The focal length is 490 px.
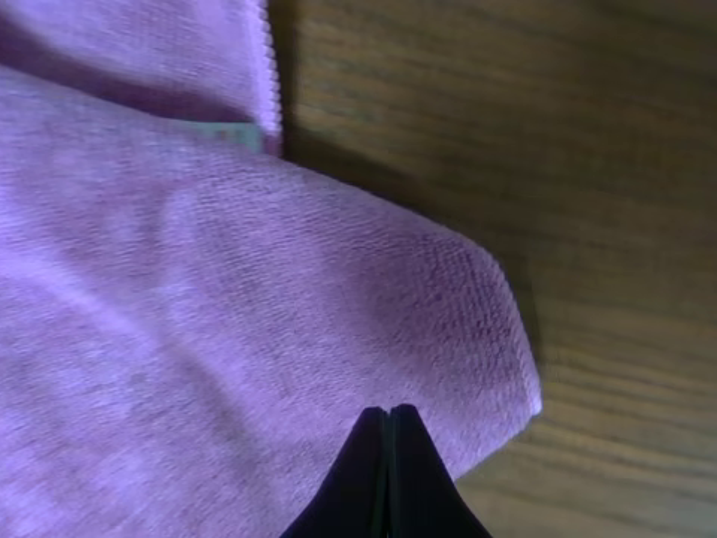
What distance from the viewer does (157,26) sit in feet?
0.43

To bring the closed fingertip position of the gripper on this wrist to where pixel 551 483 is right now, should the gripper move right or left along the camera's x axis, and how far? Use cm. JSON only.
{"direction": "right", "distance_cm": 5.5}

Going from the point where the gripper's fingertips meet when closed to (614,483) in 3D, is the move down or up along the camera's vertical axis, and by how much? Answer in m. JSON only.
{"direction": "down", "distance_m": 0.032}

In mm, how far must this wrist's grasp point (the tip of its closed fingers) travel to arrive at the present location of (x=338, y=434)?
46

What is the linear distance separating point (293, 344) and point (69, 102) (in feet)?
0.28

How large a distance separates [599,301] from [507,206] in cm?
4.0

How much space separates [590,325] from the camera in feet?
0.46

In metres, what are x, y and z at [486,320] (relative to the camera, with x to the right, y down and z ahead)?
(0.035, 0.014, 0.129)

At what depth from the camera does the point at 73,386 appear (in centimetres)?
14.1

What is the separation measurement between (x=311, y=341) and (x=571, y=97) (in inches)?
3.94

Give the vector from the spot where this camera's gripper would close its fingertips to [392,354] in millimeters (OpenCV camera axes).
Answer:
(5, -11, 38)

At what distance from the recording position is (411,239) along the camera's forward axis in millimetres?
128

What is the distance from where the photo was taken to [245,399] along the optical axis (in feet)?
0.46

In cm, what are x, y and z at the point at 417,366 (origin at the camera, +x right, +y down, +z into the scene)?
(1.6, 2.7, 13.2)

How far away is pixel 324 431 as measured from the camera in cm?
13.8

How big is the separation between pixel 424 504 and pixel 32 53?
0.482 ft

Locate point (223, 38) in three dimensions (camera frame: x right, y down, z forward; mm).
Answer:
(-36, -62, 131)

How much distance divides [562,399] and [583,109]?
0.280 ft

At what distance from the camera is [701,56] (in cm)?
13.2

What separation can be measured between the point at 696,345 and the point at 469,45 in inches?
4.42

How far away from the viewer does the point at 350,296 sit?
0.431 ft

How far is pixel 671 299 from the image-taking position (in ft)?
0.46
